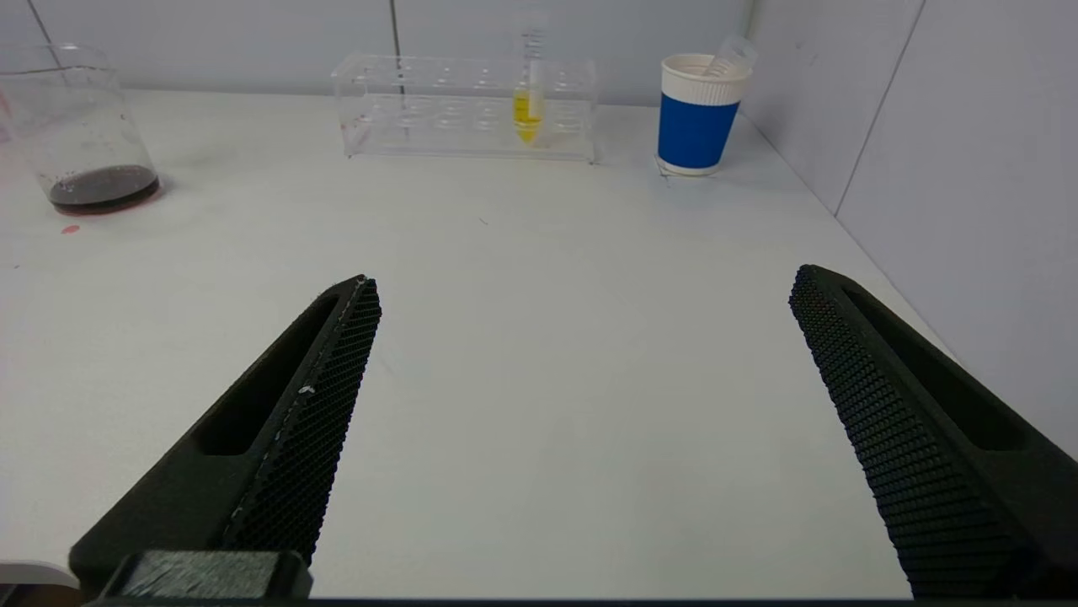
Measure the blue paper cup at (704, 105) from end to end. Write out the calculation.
True size ~ 11.0 cm
Edges: (701, 174), (707, 55)
Size in the image = sqrt((707 - 701)**2 + (174 - 55)**2) = 119 px
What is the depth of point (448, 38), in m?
0.632
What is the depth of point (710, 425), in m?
0.278
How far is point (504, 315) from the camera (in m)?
0.340
